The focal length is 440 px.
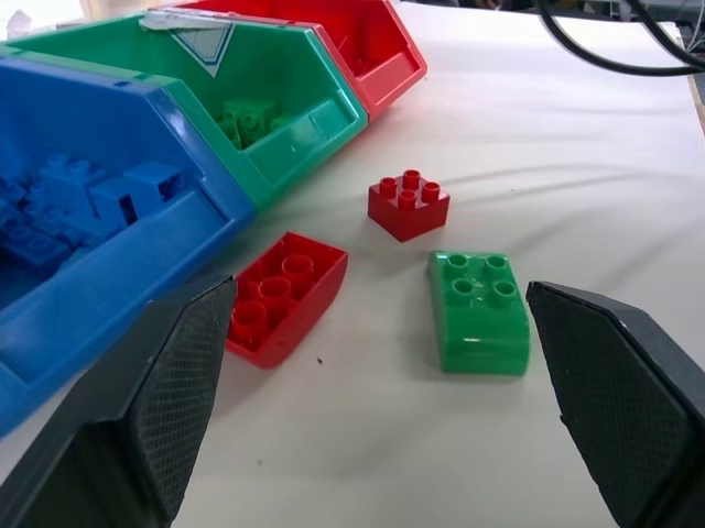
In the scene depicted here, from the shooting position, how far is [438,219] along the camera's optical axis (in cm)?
23.0

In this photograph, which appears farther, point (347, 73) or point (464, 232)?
point (347, 73)

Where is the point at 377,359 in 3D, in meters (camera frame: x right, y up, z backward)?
(0.009, -0.036, -0.167)

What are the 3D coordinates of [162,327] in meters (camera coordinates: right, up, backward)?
(-0.031, -0.010, -0.071)

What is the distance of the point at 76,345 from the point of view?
0.432 feet

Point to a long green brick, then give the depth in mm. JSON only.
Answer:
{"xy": [478, 310], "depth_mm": 162}

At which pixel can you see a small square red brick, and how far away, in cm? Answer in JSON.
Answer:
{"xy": [409, 207], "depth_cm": 21.8}

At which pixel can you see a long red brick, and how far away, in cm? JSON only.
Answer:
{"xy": [277, 297], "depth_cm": 17.1}

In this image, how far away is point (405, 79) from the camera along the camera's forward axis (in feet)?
1.083

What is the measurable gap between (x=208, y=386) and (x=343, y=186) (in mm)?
198

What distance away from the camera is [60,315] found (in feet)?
0.432

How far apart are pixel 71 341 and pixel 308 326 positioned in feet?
0.262

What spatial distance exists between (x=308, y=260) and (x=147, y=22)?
21.4 cm

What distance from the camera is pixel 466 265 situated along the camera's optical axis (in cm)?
17.6

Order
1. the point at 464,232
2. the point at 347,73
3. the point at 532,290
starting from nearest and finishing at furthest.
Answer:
the point at 532,290 → the point at 464,232 → the point at 347,73

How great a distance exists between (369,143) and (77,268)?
216mm

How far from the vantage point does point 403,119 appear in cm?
34.2

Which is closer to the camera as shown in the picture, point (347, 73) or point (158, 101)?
point (158, 101)

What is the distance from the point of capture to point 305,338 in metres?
0.175

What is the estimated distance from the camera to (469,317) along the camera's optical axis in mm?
160
